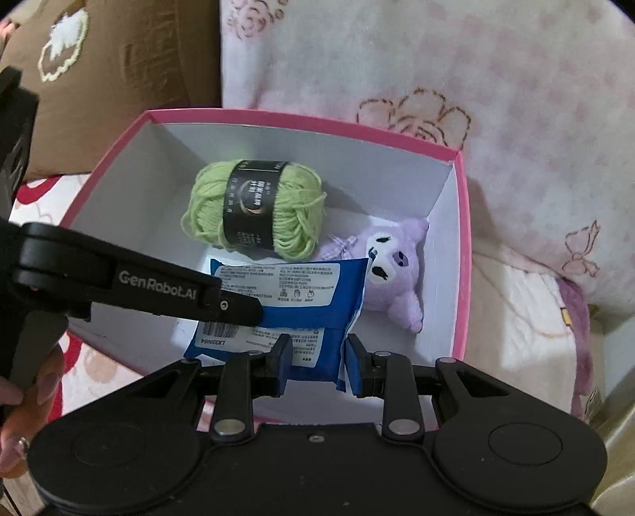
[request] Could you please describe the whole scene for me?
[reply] An open white box with a pink rim sits on patterned bedding, holding yarn, a blue packet and a purple soft toy. A brown cushion and a pale pink fabric with embroidered flowers are behind it. A black gripper reaches in from the bottom, and part of a hand is visible at the left.
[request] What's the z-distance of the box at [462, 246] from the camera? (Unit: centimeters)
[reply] 16.0
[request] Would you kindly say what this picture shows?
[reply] A black gripper is held over an open box with a few small items inside, set among bedding and cushions.
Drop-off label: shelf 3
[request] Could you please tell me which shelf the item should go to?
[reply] Shelf 3
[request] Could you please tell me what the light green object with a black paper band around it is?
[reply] It is a skein of yarn.
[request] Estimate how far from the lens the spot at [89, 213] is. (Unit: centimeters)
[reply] 18.6
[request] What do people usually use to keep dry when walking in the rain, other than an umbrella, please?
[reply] A raincoat
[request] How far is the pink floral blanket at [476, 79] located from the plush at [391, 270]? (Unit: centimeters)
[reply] 16.3
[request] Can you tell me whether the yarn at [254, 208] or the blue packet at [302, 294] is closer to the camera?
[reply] blue packet
